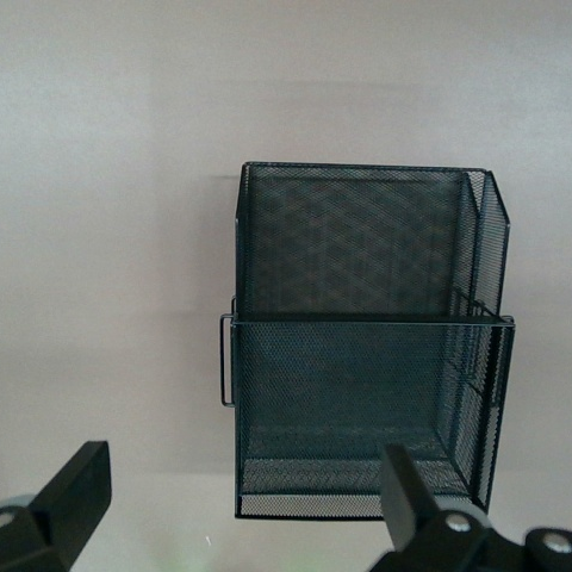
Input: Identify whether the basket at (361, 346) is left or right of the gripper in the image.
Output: right
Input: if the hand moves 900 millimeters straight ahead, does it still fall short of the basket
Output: no
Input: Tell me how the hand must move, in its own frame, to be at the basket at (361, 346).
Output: right: 112 millimeters, down: 56 millimeters and forward: 389 millimeters
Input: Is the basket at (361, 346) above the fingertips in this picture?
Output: yes
